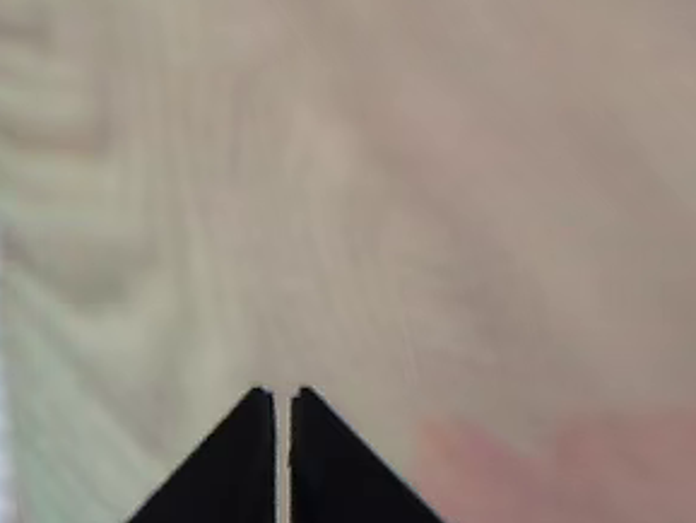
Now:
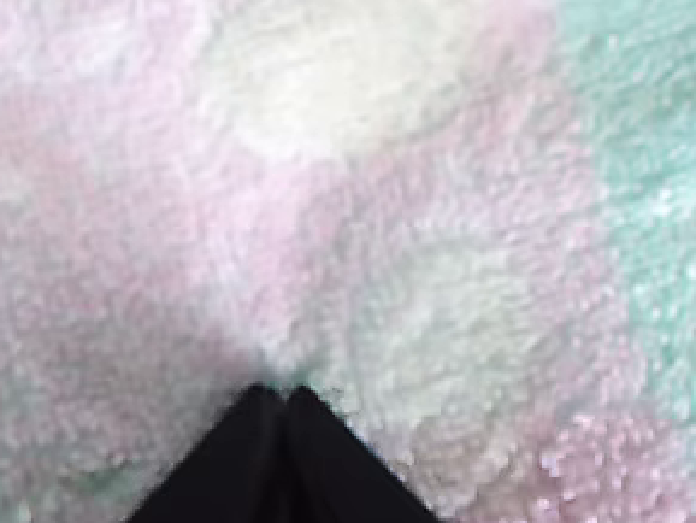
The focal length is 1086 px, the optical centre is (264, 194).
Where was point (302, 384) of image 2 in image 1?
moved
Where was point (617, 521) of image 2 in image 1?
out of view
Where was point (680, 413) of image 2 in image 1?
out of view
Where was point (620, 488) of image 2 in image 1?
out of view
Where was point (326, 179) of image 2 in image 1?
out of view
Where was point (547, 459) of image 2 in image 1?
out of view
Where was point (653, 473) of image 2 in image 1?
out of view
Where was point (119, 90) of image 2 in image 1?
out of view
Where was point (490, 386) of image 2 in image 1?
out of view
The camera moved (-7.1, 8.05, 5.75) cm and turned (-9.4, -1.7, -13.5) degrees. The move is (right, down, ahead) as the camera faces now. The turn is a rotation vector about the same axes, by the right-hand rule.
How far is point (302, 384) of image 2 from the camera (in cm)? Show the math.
Same point in image 1: it moved, so can't triangulate
Depth ≈ 12.8 cm
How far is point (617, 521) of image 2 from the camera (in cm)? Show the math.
Same point in image 1: out of view, so can't triangulate
Depth ≈ 12.2 cm
